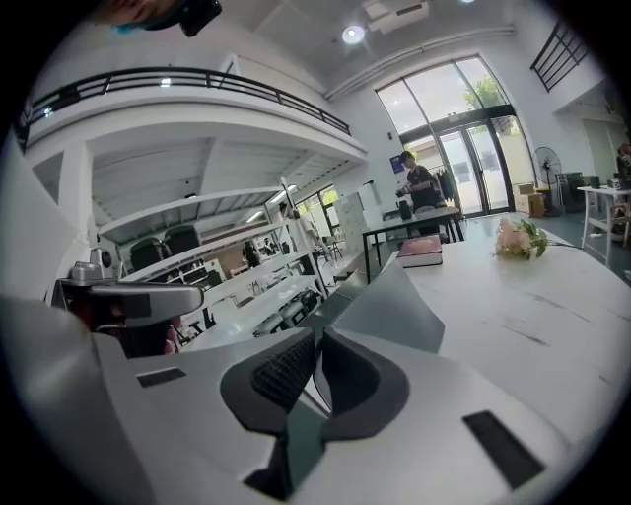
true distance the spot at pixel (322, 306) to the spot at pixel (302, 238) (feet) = 3.2
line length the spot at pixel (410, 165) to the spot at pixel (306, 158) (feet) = 6.9
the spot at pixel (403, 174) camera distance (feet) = 11.1
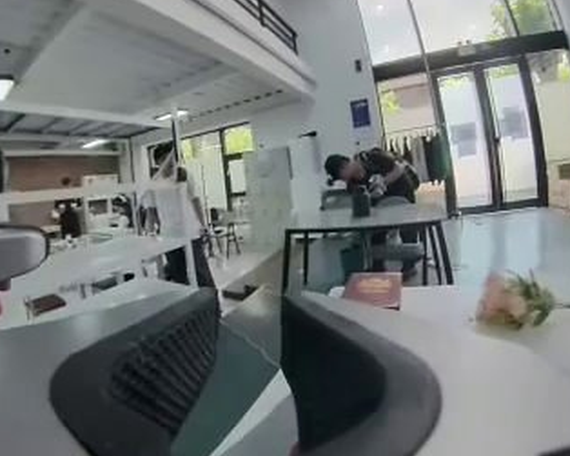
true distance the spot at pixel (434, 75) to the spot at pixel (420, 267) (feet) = 11.1
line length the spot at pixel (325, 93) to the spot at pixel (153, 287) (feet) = 13.0
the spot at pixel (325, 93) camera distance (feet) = 14.1
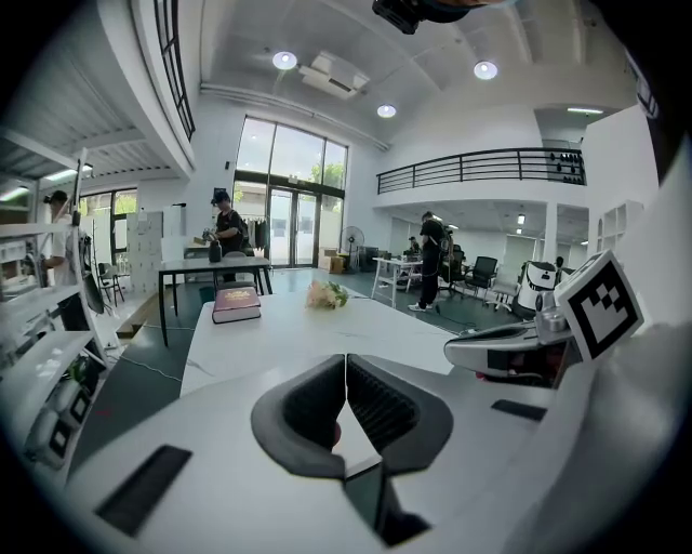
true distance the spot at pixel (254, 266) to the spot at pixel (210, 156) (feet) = 12.3
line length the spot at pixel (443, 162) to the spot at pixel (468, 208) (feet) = 4.9
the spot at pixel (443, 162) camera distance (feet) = 12.2
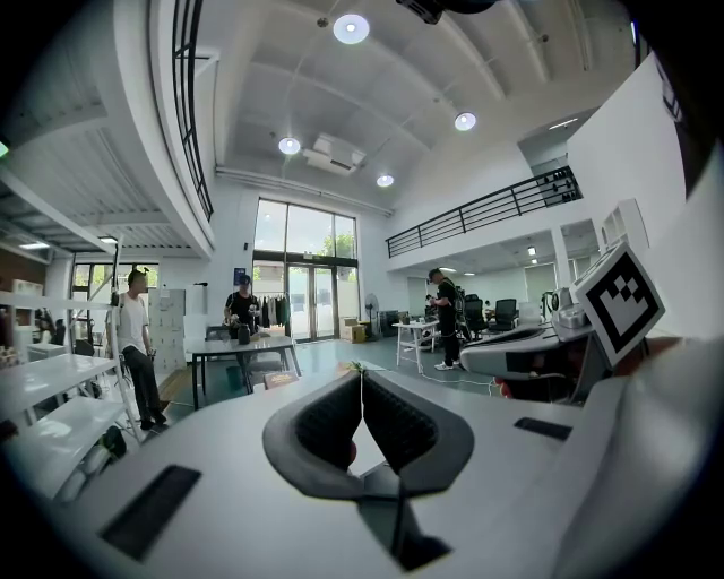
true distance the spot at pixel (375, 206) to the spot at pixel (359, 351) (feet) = 16.6
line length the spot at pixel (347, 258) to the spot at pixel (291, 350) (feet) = 14.7
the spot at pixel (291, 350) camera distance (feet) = 5.9
